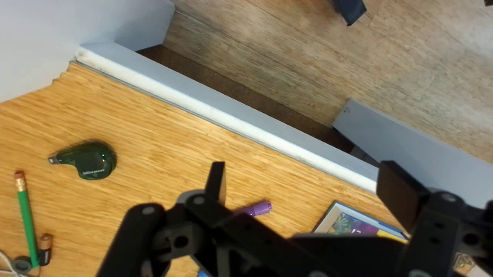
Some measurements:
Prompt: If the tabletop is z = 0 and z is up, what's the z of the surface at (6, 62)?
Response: It's 4.0 in up.

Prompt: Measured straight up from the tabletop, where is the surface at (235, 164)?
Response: Its height is 0.0 in.

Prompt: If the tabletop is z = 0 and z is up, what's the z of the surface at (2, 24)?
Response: Its height is 4.8 in.

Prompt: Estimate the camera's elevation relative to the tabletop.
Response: It's 14.5 in up.

